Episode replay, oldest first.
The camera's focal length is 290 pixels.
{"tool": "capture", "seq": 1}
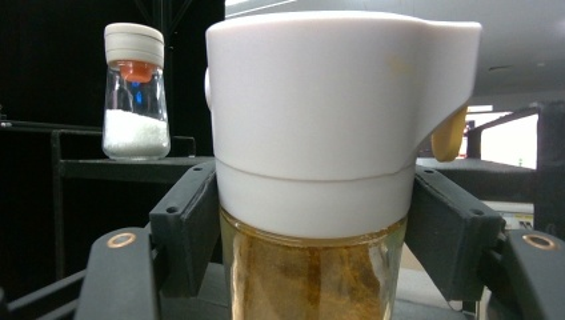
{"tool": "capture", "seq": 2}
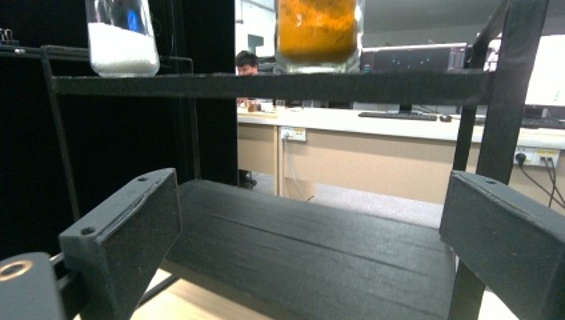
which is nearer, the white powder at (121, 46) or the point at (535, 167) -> white powder at (121, 46)
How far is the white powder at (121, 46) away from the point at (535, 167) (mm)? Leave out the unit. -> 1729
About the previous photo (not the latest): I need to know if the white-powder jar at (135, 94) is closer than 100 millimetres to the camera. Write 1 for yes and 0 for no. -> 0
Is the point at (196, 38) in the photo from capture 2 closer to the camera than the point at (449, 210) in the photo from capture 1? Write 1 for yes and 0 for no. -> 0
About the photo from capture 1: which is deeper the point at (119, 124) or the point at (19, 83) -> point at (19, 83)
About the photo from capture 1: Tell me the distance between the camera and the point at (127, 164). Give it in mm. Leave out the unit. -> 238
